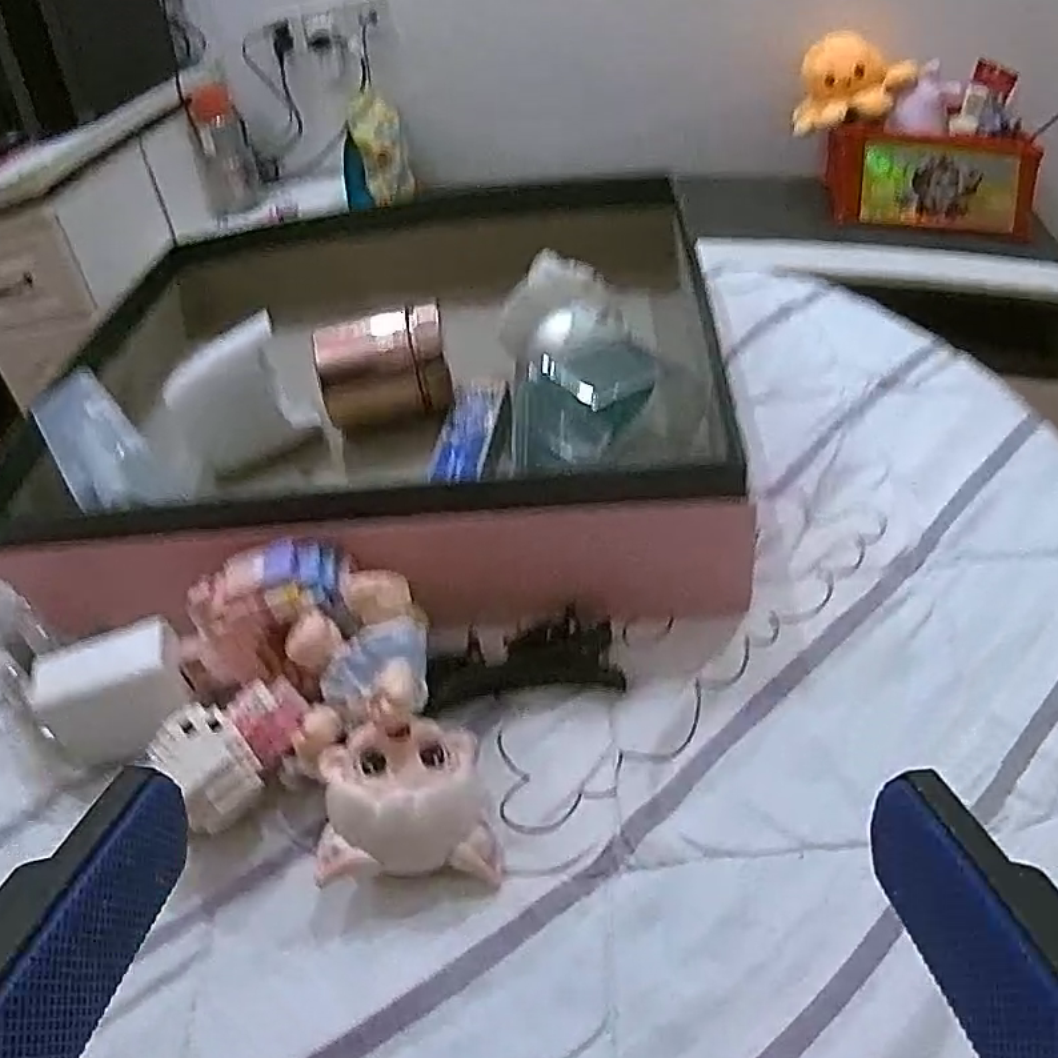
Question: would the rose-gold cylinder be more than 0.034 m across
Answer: yes

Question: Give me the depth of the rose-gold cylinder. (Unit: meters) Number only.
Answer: 0.320

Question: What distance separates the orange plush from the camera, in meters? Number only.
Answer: 0.987

